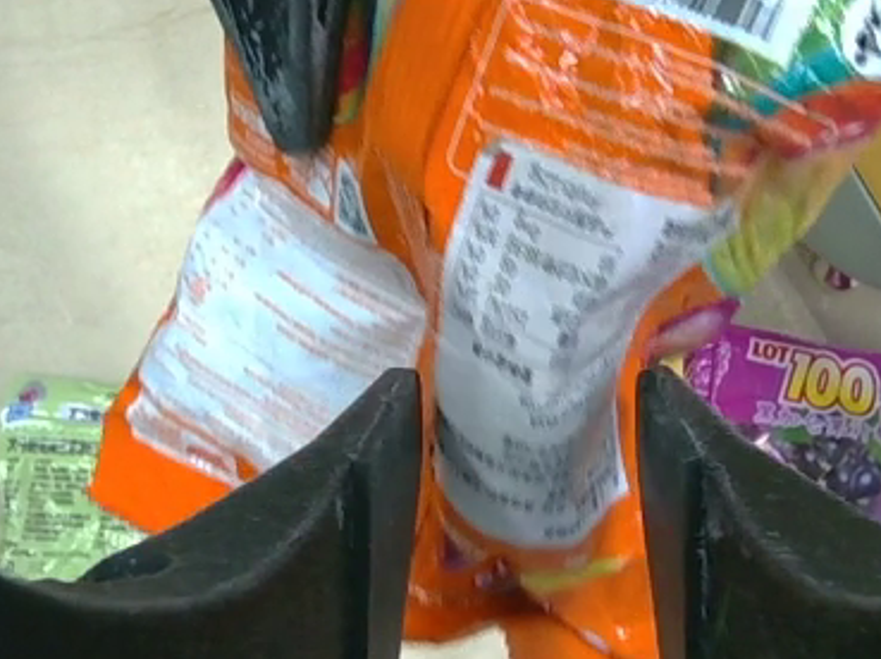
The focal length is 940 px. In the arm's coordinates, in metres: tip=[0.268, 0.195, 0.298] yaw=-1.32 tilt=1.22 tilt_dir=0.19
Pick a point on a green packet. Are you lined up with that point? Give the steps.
Green packet: pixel (56, 536)
Where the gripper would land if it went straight down: (529, 384)
Error right in the image ≈ -0.152 m
Error up in the image ≈ -0.010 m
Image right, in the arm's axes = (cos(yaw), sin(yaw)) = (cos(-1.32), sin(-1.32)) = (0.248, -0.969)
Image up, in the arm's axes = (-sin(yaw), cos(yaw)) = (0.969, 0.248)
Move = error right × image right + error up × image up = -0.152 × (0.248, -0.969) + (-0.010) × (0.969, 0.248) = (-0.047, 0.145) m
Target = tip + move = (0.268, 0.195) + (-0.047, 0.145) = (0.221, 0.340) m
Distance to move = √((-0.047)² + 0.145²) = 0.152 m
Lined up (within 0.02 m)? 0.152 ≥ 0.02, so no
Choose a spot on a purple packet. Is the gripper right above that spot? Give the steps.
Purple packet: pixel (867, 426)
Where the gripper would land if it went straight down: (529, 384)
Error right in the image ≈ 0.182 m
Error up in the image ≈ 0.037 m (measured parallel to the ground, though from here the point appears below the landing spot)
Image right, in the arm's axes = (cos(yaw), sin(yaw)) = (cos(-1.32), sin(-1.32)) = (0.248, -0.969)
Image up, in the arm's axes = (-sin(yaw), cos(yaw)) = (0.969, 0.248)
Move = error right × image right + error up × image up = 0.182 × (0.248, -0.969) + 0.037 × (0.969, 0.248) = (0.081, -0.167) m
Target = tip + move = (0.268, 0.195) + (0.081, -0.167) = (0.349, 0.028) m
Distance to move = √(0.081² + (-0.167)²) = 0.186 m
Lined up (within 0.02 m)? 0.186 ≥ 0.02, so no
